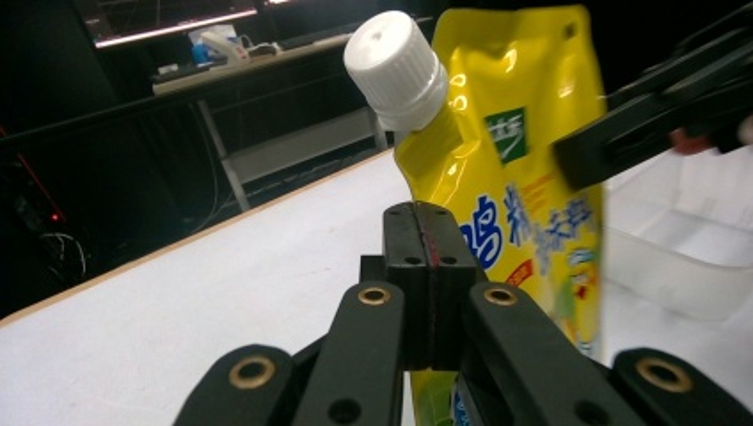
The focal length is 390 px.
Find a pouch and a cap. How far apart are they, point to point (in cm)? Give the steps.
Pouch: pixel (523, 178), depth ≈ 15.8 cm
Cap: pixel (396, 68), depth ≈ 10.0 cm
Gap across the image ≈ 6.0 cm
Depth gap = 15.8 − 10.0 = 5.8 cm
Straight-line distance = √(gap across the image² + depth gap²) = √(6.0² + 5.8²) = 8.3 cm
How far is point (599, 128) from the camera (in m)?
0.157
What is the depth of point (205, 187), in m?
1.706
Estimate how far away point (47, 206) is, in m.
1.606
